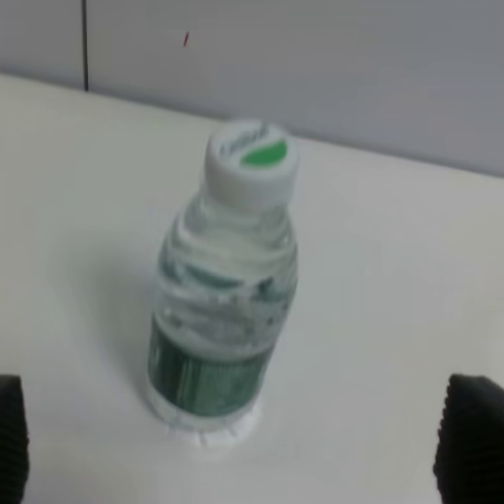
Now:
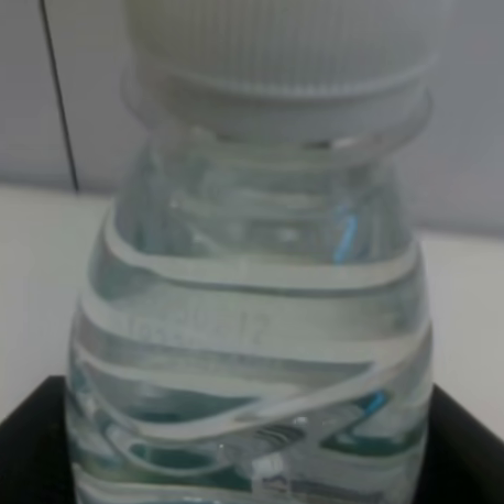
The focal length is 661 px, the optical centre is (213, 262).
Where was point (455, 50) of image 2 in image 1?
[371, 21]
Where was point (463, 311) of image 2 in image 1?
[351, 200]
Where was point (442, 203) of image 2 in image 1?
[349, 123]
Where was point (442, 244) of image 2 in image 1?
[345, 152]
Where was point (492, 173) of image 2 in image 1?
[384, 107]
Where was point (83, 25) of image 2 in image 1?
out of view
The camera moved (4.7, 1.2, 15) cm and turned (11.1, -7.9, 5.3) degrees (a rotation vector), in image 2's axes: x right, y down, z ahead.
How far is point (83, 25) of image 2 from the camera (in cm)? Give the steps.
Same point in image 1: out of view, so can't triangulate
Depth ≈ 32.7 cm
